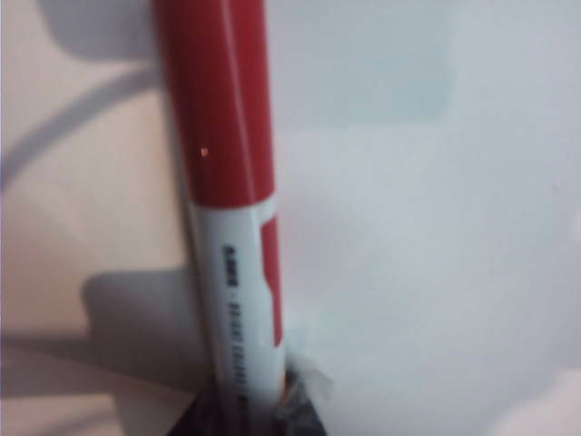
Query: find the forward offset of the red marker from the fingertips along the approach axis
(in cm) Digits only.
Result: 0.6
Query: The red marker — how much sideways and how much up or down to line up (cm)? Digits only. Positive means right and up.
Result: (-0.4, +7.2)
